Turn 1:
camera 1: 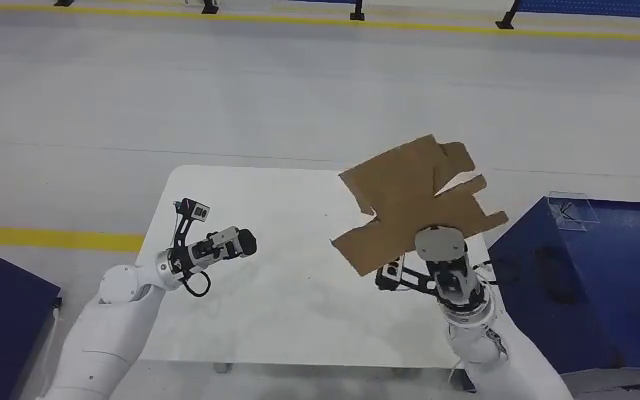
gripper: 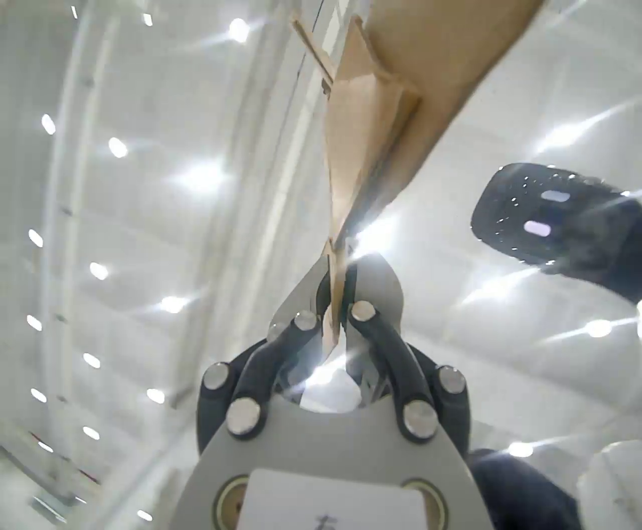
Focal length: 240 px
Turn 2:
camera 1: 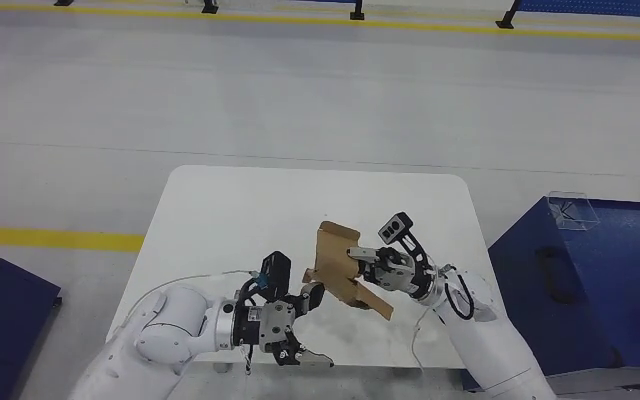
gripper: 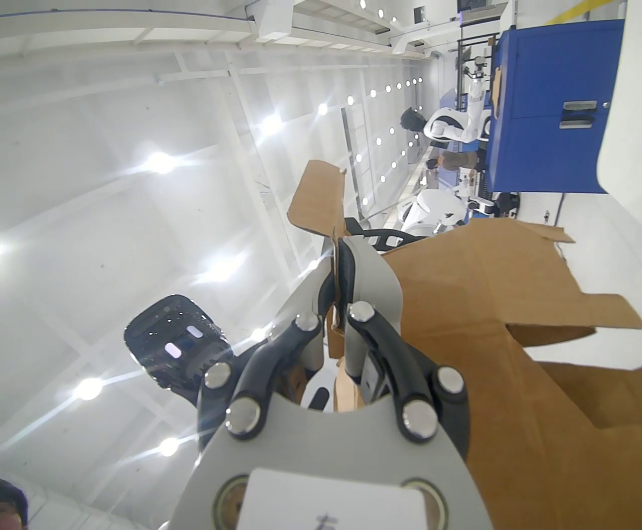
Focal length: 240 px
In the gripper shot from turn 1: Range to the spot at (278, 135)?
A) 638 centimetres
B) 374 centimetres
B
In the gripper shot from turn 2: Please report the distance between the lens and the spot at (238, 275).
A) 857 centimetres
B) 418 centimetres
B
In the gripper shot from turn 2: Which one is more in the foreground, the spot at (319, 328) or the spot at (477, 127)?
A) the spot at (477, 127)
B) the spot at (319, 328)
B
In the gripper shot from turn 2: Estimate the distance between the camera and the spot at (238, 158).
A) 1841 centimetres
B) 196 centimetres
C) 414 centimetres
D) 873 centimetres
C
